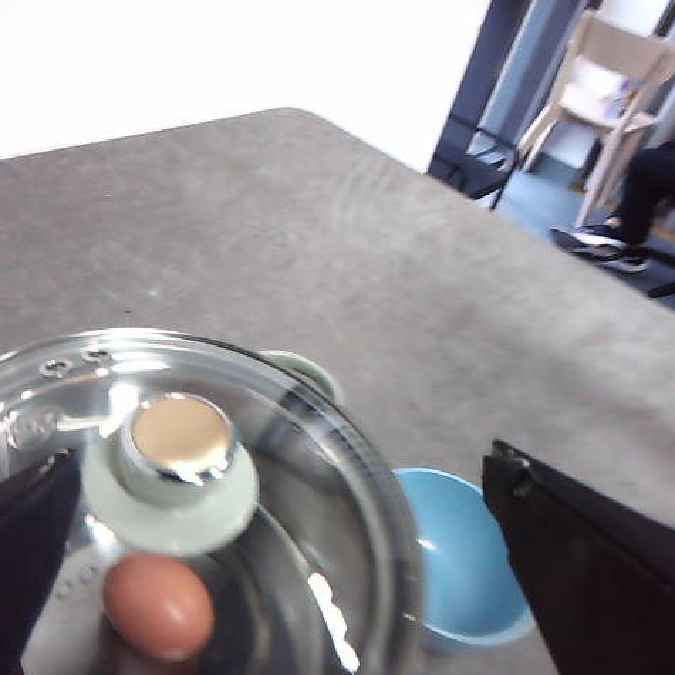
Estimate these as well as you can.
The lateral correction needed for the bowl at (x=476, y=610) is to the right.
To touch the lid, the robot must shift its gripper 1.6 cm right, 17.4 cm down and 16.4 cm forward.
Measured left/right from the fingertips, the brown egg sits 6.2 cm left.
